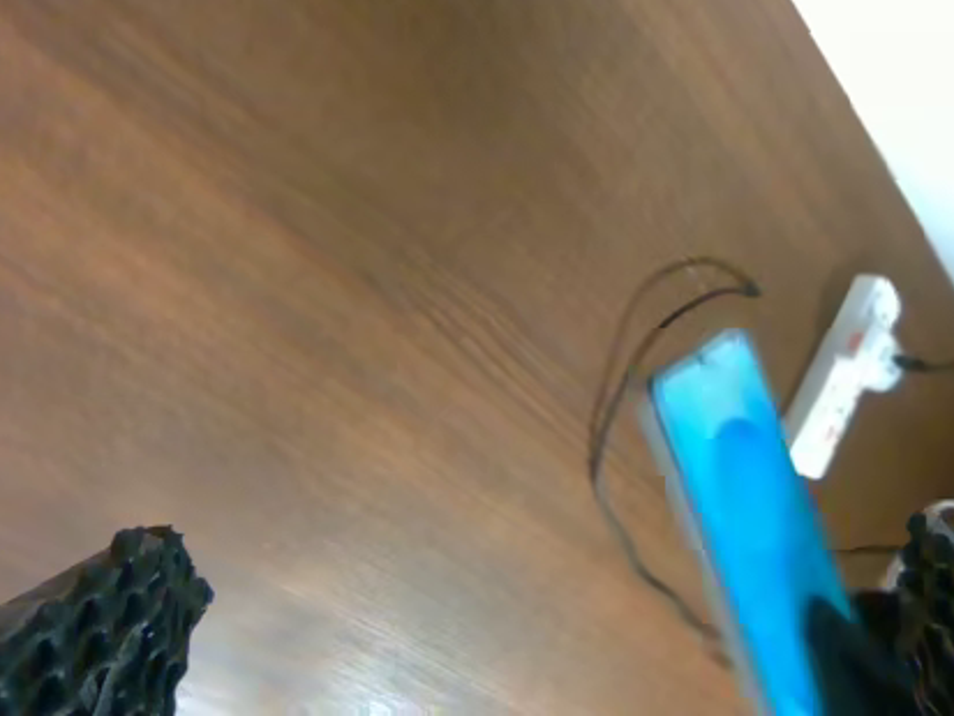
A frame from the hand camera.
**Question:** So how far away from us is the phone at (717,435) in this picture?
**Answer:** 24.0 cm

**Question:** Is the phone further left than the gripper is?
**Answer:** no

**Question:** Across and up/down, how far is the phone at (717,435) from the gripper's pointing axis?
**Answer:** right: 5.2 cm, down: 7.2 cm

